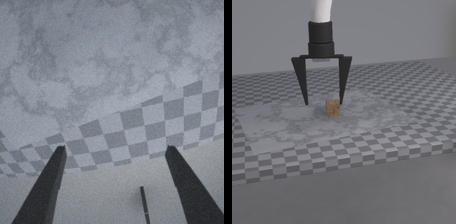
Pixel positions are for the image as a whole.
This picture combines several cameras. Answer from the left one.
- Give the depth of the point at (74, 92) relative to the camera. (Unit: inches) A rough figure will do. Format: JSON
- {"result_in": 8}
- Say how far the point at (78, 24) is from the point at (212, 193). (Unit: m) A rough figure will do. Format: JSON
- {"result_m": 2.89}
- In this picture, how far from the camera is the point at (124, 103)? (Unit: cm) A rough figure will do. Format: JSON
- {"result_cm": 20}
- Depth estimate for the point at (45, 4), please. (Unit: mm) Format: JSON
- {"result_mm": 139}
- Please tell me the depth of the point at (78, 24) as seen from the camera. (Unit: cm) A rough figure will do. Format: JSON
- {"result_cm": 15}
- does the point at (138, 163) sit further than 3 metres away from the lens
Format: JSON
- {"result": false}
